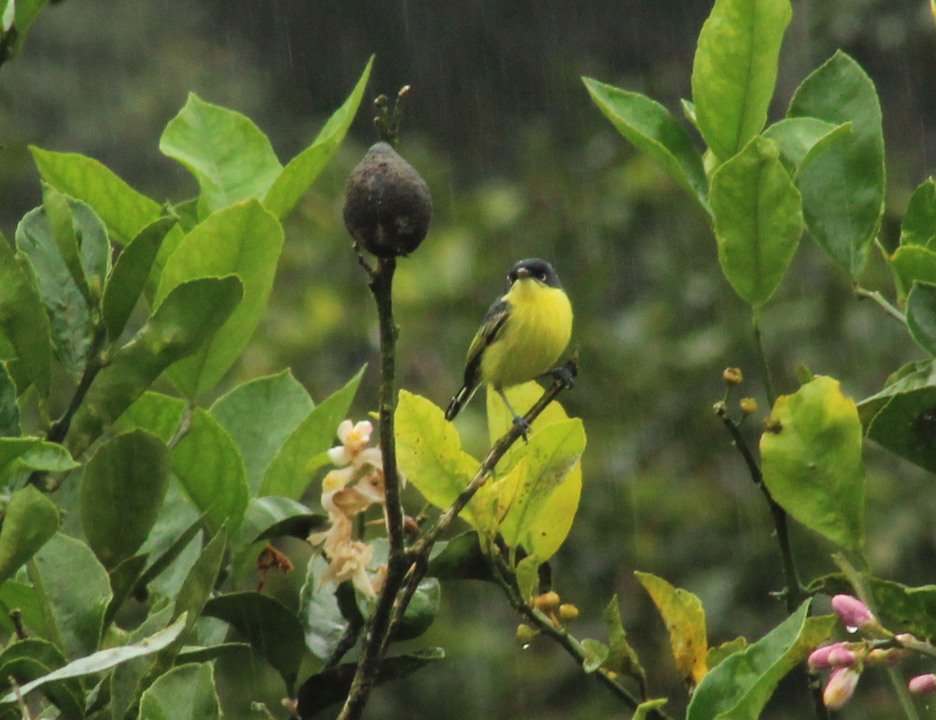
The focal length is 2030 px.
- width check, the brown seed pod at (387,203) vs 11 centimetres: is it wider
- no
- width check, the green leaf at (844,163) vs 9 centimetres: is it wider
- no
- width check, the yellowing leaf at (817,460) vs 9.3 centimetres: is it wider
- no
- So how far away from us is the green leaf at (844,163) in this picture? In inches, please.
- 41.3 inches
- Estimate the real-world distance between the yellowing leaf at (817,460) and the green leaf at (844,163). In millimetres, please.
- 195 millimetres
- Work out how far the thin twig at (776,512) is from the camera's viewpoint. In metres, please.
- 0.953 metres
